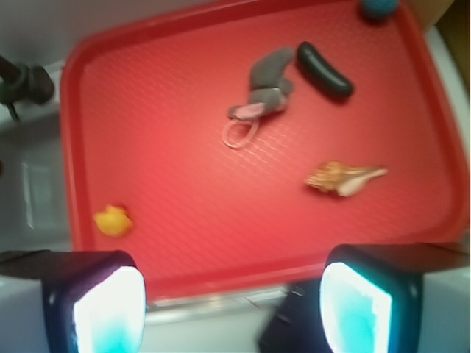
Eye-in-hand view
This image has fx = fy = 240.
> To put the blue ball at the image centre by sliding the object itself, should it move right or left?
left
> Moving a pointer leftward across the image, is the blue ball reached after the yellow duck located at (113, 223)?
no
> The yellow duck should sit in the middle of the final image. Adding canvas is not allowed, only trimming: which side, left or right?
right
